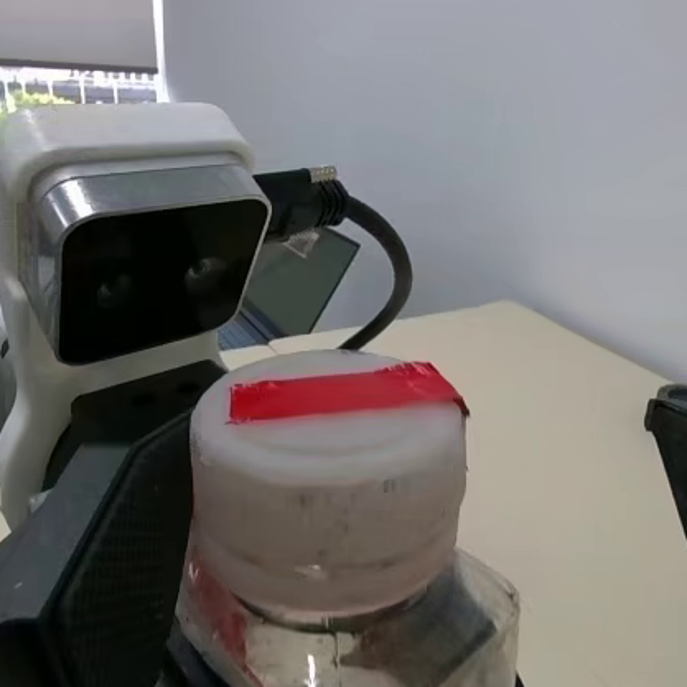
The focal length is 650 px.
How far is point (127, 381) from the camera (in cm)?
14.3
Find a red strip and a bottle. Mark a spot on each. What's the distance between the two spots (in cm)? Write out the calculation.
Red strip: pixel (404, 384), depth ≈ 9.8 cm
Bottle: pixel (335, 603), depth ≈ 8.8 cm
Gap in the image plane ≈ 3.1 cm
Depth gap = 9.8 − 8.8 = 1.0 cm
Straight-line distance = √(gap in the image plane² + depth gap²) = √(3.1² + 1.0²) = 3.3 cm
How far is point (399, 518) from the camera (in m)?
0.084
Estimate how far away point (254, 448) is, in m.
0.085
